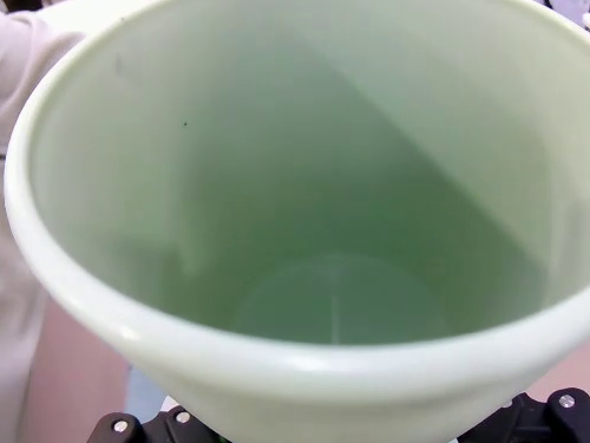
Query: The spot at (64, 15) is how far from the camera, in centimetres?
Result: Estimated at 121.1 cm.
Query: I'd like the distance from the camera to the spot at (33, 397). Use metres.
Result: That's 0.370 m.
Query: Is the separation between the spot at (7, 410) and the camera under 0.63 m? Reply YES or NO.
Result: YES
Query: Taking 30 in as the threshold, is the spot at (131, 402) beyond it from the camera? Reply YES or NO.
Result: NO
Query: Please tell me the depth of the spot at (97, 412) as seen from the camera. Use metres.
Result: 0.357 m.
